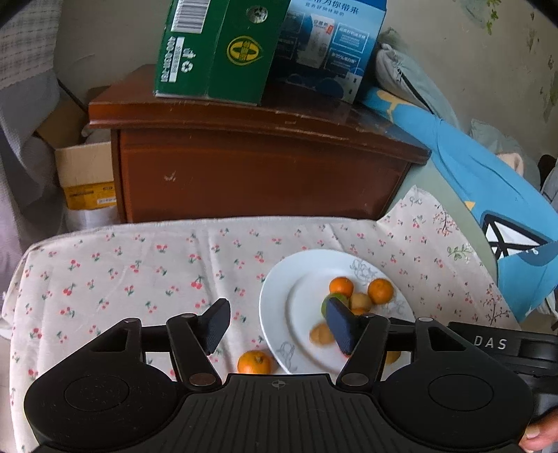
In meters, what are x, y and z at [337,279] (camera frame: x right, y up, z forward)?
(0.069, -0.046, 0.301)

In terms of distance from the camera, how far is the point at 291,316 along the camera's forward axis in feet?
0.89

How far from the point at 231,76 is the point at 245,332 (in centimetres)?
25.8

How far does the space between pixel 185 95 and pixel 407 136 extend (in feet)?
1.18

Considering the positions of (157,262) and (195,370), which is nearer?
(195,370)

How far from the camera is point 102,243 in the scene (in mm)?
270

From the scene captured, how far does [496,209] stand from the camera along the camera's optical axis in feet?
0.90

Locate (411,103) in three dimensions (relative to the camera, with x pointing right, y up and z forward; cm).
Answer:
(26.9, 28.0, 42.6)

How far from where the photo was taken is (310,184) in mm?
368

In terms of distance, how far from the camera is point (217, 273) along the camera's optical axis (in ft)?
0.96

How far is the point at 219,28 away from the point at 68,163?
334mm

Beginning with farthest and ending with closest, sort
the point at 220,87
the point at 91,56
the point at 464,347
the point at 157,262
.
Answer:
the point at 91,56 > the point at 157,262 > the point at 220,87 > the point at 464,347

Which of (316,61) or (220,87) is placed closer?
(220,87)

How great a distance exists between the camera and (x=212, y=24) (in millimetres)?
174

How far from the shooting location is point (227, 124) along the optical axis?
24.9 cm

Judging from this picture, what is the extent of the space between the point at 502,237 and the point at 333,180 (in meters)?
0.27

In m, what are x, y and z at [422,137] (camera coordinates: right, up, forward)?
(0.257, 0.185, 0.390)

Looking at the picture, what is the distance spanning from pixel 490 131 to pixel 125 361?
1.24 meters

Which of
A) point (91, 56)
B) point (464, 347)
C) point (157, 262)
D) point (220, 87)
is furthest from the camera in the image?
point (91, 56)

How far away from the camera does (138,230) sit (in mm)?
300

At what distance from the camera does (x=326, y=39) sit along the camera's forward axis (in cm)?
39.4

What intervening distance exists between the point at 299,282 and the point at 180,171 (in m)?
0.20
